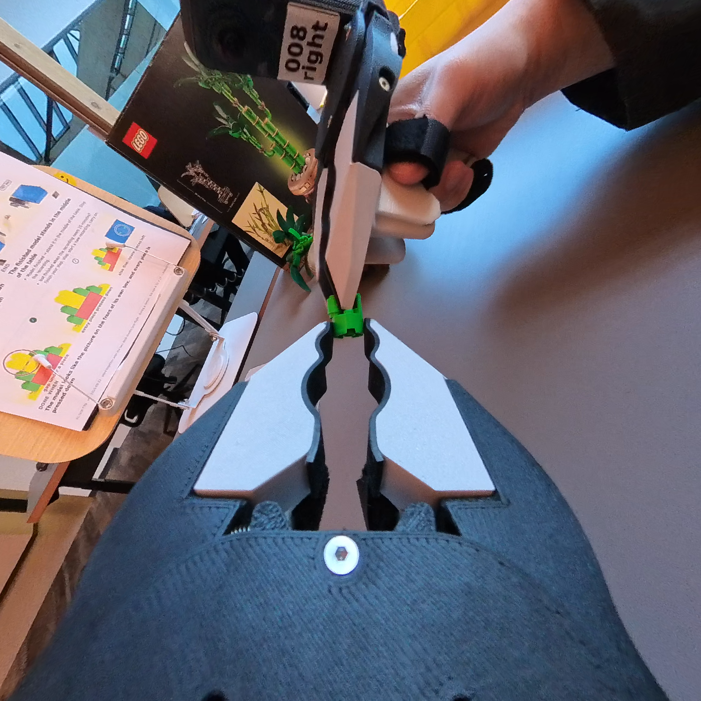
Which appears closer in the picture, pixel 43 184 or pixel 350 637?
pixel 350 637

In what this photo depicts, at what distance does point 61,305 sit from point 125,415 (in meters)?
2.280

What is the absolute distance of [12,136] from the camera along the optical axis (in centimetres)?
327.2

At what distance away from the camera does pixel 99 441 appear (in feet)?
1.146

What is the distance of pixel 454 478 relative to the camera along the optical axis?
6.6 cm

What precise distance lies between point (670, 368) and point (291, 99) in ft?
1.564

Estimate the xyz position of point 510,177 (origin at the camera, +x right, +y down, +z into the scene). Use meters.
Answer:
(0.140, -0.152, 0.258)

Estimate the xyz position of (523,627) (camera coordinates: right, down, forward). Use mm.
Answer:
(25, 40, 42)

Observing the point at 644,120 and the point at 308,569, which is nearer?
the point at 308,569

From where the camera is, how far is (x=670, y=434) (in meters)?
0.131

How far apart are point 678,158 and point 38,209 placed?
618 mm

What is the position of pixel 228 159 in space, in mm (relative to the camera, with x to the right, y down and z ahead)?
(-156, -244, 377)

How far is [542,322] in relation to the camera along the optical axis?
0.189 m

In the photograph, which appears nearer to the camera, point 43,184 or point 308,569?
point 308,569

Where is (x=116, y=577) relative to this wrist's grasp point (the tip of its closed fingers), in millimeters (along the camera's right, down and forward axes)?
(-40, 54, -102)

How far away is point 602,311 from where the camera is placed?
16.9 cm

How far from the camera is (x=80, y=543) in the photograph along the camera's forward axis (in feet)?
10.160

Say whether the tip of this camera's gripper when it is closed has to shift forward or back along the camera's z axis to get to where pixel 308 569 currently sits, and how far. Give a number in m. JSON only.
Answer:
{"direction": "back", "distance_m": 0.104}

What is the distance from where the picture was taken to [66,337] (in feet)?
1.161

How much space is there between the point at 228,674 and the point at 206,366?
0.592 meters

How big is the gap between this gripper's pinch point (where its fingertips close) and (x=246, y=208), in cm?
34.5

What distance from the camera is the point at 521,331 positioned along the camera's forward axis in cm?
19.5

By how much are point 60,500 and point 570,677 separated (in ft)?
21.750

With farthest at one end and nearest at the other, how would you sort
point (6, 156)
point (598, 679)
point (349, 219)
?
point (6, 156), point (349, 219), point (598, 679)

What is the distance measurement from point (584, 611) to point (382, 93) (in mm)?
175

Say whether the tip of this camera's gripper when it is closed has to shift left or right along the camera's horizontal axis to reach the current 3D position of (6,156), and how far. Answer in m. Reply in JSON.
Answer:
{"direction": "left", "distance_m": 0.423}

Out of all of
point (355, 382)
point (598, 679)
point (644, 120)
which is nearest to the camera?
point (598, 679)
